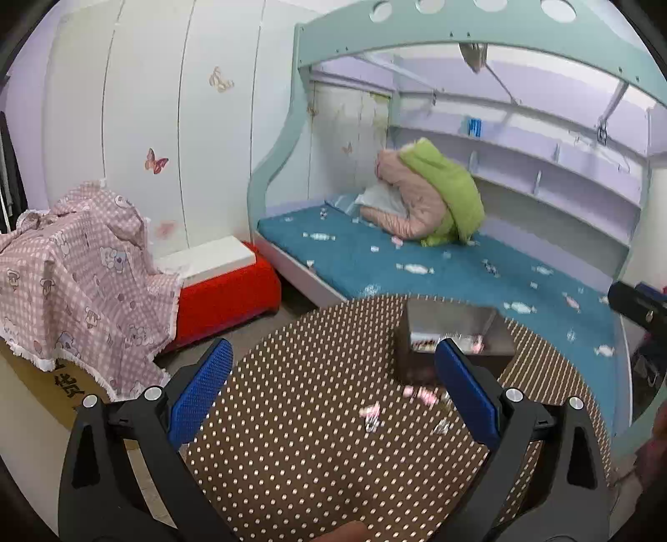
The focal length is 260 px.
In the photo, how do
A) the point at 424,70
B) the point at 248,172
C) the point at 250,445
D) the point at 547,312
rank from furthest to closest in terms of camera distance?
the point at 424,70 > the point at 248,172 > the point at 547,312 > the point at 250,445

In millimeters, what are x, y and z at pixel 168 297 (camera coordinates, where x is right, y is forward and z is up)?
(-694, 910, -123)

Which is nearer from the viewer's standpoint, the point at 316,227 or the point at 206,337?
the point at 206,337

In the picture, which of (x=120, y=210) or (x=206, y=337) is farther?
(x=206, y=337)

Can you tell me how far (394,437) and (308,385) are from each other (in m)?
0.118

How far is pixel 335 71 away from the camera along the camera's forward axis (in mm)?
1238

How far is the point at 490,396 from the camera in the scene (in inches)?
2.54

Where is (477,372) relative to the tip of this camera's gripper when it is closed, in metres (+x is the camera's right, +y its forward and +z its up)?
(0.053, -0.053, -0.003)

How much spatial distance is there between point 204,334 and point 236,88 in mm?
1255

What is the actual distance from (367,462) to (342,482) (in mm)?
33

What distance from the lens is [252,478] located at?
0.568ft

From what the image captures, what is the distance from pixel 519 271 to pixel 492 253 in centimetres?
20.6

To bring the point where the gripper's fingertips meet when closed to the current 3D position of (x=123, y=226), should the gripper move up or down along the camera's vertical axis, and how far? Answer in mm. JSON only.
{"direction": "up", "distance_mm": 193}

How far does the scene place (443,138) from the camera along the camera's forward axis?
1478 millimetres

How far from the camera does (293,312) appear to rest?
1415 millimetres

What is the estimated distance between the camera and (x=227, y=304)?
3.715 feet

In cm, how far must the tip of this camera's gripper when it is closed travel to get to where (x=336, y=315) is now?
26.7

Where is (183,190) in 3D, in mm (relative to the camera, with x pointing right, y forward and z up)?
(-754, 1088, 391)

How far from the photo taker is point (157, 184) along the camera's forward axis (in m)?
0.979

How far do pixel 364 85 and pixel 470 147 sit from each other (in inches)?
32.68

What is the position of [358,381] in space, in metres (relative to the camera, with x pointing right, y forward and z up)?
(0.031, 0.290, -0.137)

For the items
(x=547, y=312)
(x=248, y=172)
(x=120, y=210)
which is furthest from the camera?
(x=248, y=172)

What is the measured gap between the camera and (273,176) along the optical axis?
138.7 centimetres

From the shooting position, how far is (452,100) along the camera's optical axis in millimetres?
1348

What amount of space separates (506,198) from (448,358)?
1684 millimetres

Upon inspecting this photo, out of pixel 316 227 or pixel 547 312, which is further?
pixel 316 227

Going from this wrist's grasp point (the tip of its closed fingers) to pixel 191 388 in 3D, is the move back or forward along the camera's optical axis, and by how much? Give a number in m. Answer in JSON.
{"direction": "back", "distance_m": 0.060}
